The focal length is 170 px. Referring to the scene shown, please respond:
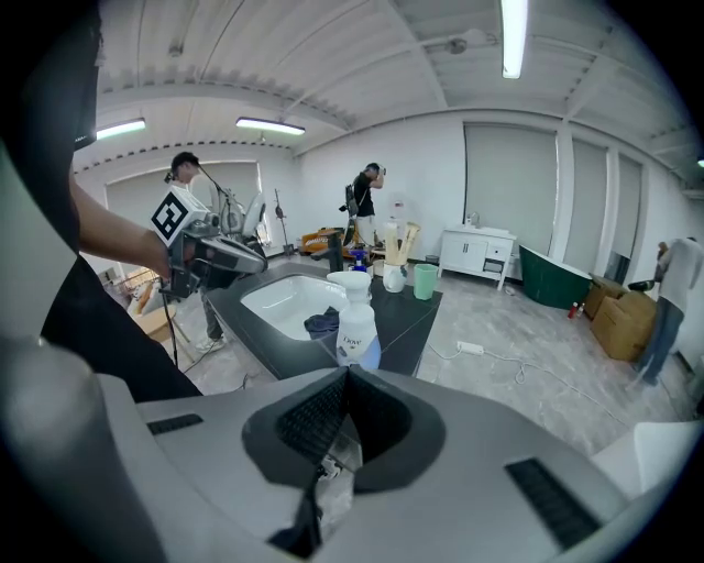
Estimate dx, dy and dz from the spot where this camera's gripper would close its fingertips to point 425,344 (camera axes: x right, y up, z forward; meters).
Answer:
(0.152, -0.071, 0.199)

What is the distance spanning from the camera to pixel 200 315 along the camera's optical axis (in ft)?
5.562

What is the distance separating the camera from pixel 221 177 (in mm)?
2742

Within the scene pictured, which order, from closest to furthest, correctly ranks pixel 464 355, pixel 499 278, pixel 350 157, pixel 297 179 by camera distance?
pixel 464 355 < pixel 499 278 < pixel 350 157 < pixel 297 179

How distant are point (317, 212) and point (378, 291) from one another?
3.908 metres

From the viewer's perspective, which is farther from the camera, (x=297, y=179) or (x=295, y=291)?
(x=297, y=179)

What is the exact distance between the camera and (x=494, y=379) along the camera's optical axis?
2.727ft

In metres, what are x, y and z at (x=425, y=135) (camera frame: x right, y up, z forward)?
(1.220, 2.468, 2.110)

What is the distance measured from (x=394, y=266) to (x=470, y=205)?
277.6 centimetres

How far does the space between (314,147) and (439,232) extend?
137.57 inches

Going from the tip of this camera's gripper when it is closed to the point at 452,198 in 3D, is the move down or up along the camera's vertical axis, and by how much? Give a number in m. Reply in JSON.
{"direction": "up", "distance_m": 1.417}

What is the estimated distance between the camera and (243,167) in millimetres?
3001

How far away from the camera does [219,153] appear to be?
248.3 cm

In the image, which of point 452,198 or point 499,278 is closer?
point 499,278

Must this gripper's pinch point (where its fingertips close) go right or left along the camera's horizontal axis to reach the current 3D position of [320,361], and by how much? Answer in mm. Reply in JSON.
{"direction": "left", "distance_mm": 50}

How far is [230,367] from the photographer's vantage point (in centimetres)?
103.3

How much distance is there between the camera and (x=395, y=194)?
275.6 centimetres

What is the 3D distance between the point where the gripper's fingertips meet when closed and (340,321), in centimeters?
10.5

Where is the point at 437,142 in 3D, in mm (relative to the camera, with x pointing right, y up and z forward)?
(1385, 2295, 2054)

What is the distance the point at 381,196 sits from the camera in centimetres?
290.6

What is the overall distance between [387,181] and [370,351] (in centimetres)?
326.8

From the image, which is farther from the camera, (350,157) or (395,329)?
(350,157)

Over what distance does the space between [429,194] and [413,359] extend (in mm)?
2960

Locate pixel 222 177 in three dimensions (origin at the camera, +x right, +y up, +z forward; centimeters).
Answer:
(-286.8, 233.7, 275.8)

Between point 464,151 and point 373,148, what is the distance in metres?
1.639

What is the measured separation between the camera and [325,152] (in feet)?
10.578

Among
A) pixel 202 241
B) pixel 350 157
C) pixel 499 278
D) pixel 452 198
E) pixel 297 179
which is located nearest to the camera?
pixel 202 241
